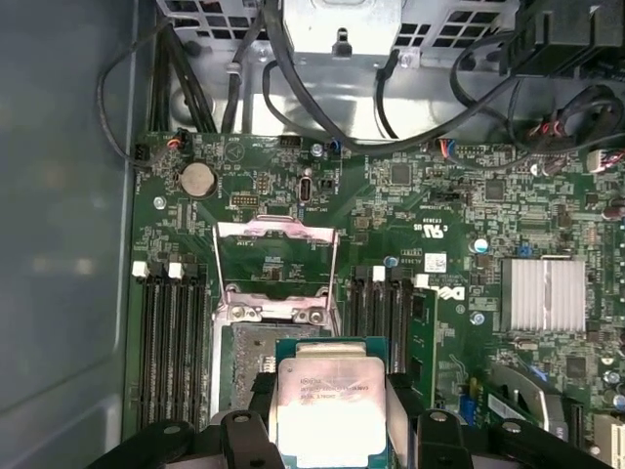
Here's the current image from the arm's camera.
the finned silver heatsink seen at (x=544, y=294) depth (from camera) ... 22.1 cm
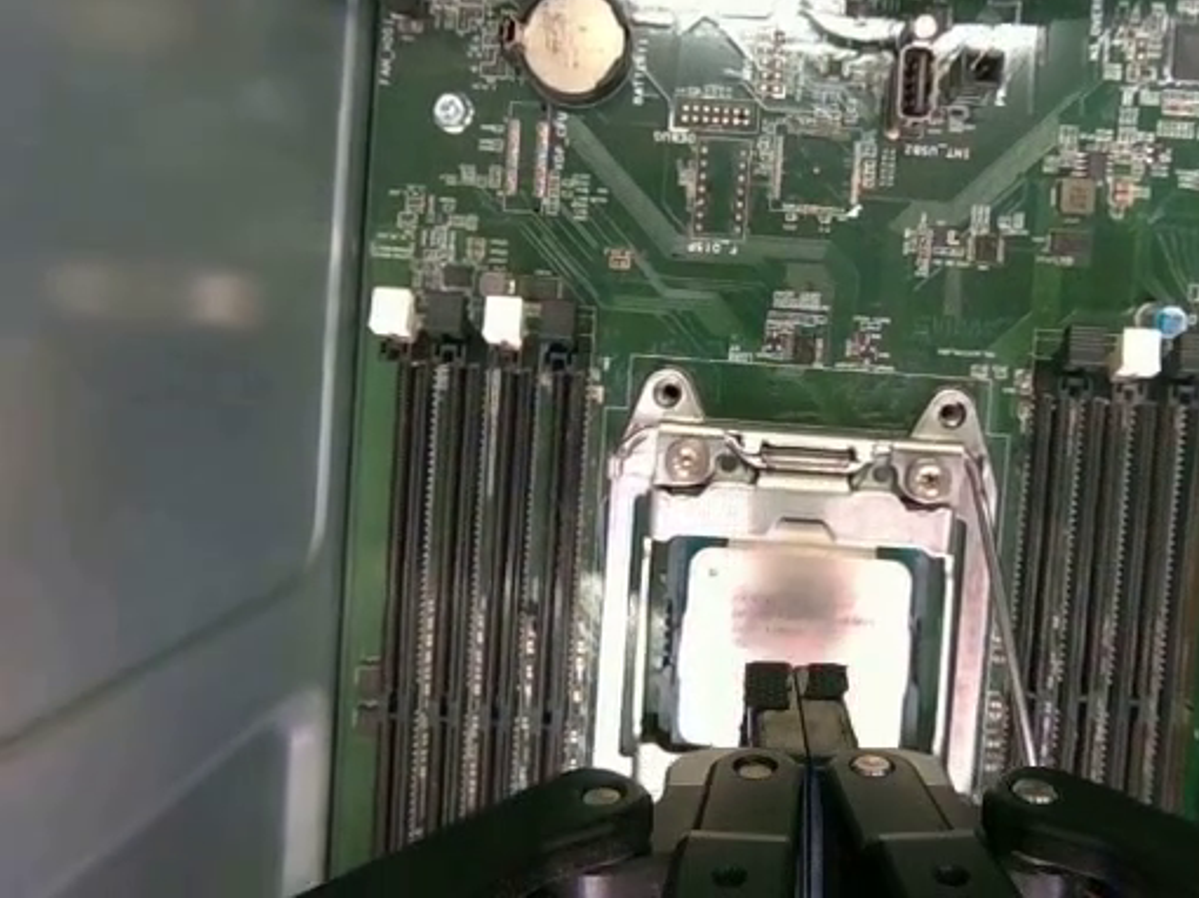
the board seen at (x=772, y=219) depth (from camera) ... 18.3 cm
